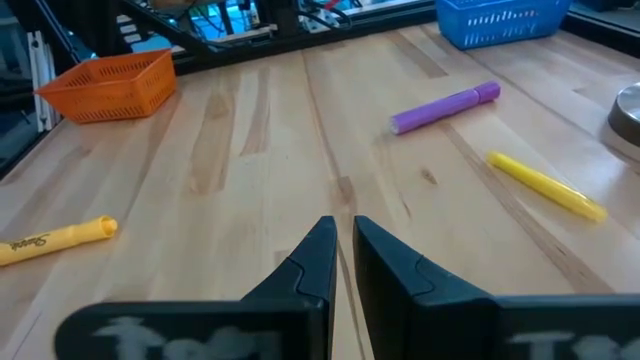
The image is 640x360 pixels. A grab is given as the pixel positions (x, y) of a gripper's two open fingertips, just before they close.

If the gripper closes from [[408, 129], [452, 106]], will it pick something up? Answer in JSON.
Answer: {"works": false, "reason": "too_narrow"}

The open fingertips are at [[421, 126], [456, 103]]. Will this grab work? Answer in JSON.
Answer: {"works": false, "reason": "too_narrow"}

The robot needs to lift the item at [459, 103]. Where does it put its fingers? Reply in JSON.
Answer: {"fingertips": [[415, 105], [448, 132]]}

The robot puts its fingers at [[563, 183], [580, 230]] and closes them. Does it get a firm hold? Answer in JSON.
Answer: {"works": false, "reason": "slips"}

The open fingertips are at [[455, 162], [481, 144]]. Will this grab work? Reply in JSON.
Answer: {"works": false, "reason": "misses"}

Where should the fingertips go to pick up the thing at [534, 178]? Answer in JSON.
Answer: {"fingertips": [[509, 200], [565, 172]]}

